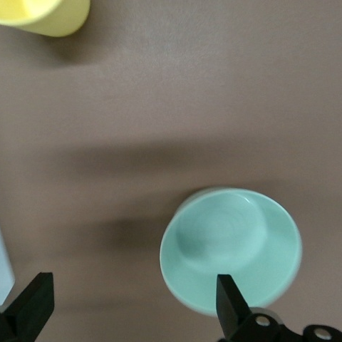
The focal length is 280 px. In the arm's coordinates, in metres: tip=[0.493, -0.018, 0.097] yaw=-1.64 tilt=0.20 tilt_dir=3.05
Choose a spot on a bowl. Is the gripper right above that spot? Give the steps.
Bowl: at (230, 245)
Where the gripper would land: (143, 205)
Error right in the picture ≈ 0.089 m
Error up in the picture ≈ -0.048 m
Picture right, in the arm's axes = (cos(yaw), sin(yaw)) = (cos(-1.64), sin(-1.64)) = (-0.069, -0.998)
Picture up, in the arm's axes = (-sin(yaw), cos(yaw)) = (0.998, -0.069)
Move = error right × picture right + error up × picture up = 0.089 × (-0.069, -0.998) + (-0.048) × (0.998, -0.069) = (-0.054, -0.086) m
Goal = tip + move = (0.493, -0.018) + (-0.054, -0.086) = (0.439, -0.104) m
Length of the move = √((-0.054)² + (-0.086)²) = 0.102 m
Lined up (within 0.02 m)? 0.102 ≥ 0.02, so no
